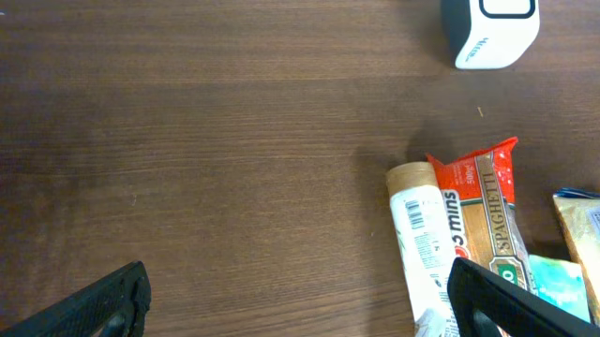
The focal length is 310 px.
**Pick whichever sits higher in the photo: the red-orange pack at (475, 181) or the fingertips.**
The red-orange pack at (475, 181) is higher in the photo.

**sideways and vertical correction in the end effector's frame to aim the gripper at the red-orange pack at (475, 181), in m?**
It's 0.169m right and 0.067m down in the gripper's frame.

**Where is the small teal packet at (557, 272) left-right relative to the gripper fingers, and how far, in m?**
I'd say 0.243m right.

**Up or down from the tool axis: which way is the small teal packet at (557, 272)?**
Go down.

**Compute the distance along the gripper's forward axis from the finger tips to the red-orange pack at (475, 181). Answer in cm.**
Around 18.8cm to go.

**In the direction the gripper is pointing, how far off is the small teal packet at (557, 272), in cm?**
Looks like 14.3cm.

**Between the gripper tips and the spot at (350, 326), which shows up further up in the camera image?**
The gripper tips are further up in the camera image.

